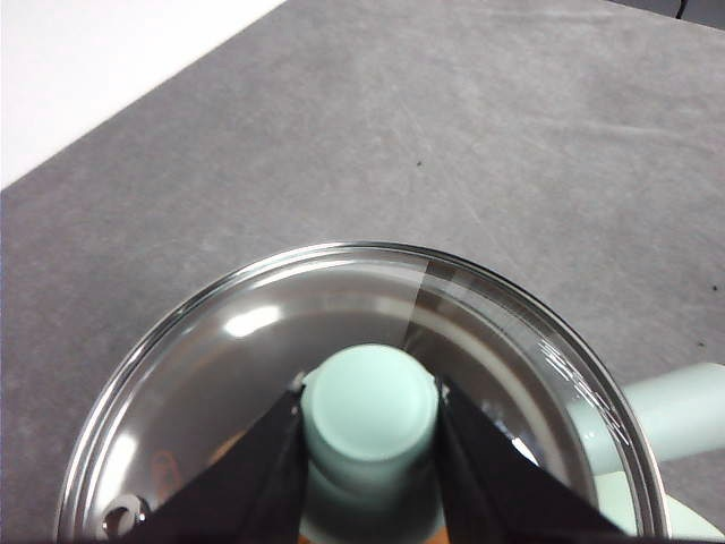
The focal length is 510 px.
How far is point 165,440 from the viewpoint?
0.485 ft

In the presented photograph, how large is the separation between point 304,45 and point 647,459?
54.3 centimetres

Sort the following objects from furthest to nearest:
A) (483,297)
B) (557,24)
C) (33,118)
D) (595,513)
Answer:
(557,24)
(33,118)
(483,297)
(595,513)

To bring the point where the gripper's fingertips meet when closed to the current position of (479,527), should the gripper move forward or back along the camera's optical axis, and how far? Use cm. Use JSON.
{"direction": "back", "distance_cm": 3.8}

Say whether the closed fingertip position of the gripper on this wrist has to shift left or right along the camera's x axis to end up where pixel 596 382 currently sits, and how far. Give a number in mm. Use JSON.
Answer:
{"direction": "right", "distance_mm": 68}

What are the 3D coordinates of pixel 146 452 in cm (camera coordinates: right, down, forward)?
(-6.3, 5.1, 14.5)

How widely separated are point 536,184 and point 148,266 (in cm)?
31.6

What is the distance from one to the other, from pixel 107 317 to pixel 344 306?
0.825 feet

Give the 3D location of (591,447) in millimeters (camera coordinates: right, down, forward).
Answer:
(65, 52, 153)

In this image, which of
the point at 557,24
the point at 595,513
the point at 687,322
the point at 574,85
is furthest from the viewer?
the point at 557,24

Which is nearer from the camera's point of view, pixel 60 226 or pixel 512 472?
pixel 512 472

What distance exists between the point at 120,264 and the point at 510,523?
380 mm

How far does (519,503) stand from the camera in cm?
7.3

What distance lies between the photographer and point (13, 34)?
1.303 ft

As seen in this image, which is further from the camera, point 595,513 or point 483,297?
point 483,297

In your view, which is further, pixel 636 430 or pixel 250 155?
pixel 250 155

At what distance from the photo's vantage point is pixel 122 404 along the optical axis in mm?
149

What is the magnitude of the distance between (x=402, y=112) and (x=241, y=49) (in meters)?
0.206

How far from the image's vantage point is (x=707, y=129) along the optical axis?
1.540 feet

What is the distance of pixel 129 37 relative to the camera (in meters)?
0.483

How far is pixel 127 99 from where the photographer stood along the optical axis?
1.671 feet

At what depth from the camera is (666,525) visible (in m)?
0.132

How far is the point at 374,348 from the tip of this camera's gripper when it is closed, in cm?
1.4

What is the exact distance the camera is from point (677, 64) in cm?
53.3

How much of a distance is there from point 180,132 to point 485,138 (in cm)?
28.1

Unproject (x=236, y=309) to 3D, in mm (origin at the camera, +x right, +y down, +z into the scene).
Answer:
(-44, 12, 169)

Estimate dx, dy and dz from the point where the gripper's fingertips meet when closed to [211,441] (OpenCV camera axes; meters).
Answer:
(-0.048, 0.020, 0.027)
